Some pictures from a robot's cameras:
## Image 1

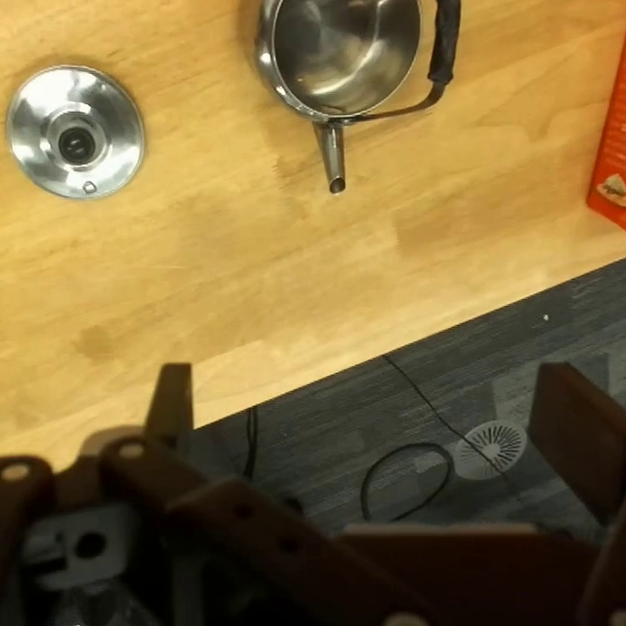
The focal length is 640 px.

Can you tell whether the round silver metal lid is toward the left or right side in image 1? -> left
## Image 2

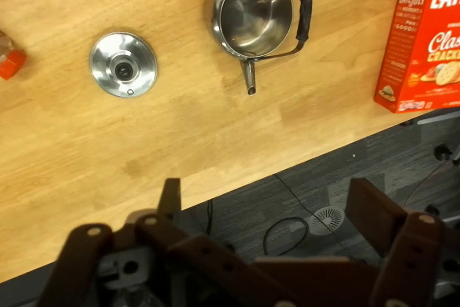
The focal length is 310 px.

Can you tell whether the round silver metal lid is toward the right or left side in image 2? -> left
